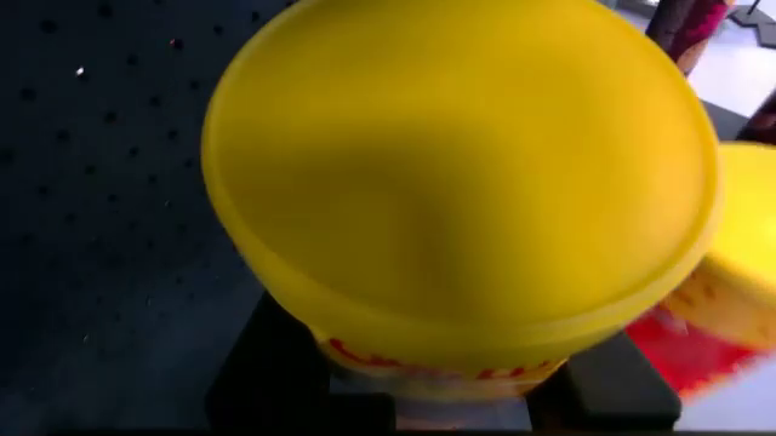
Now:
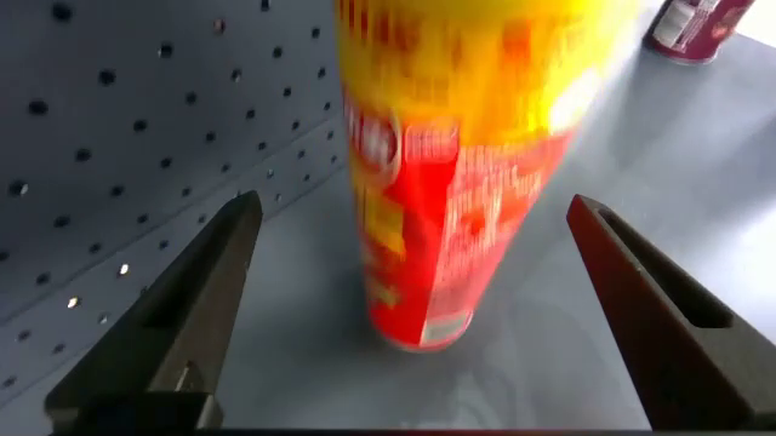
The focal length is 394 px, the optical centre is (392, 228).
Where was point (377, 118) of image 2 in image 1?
moved
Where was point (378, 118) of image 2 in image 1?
moved
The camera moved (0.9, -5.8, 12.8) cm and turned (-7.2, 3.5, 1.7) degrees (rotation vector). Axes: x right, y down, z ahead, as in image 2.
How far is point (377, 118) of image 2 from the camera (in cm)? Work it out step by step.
In image 1: it moved, so can't triangulate
Depth by eye ≈ 9.8 cm
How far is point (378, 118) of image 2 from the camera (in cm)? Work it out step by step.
In image 1: it moved, so can't triangulate
Depth by eye ≈ 9.8 cm
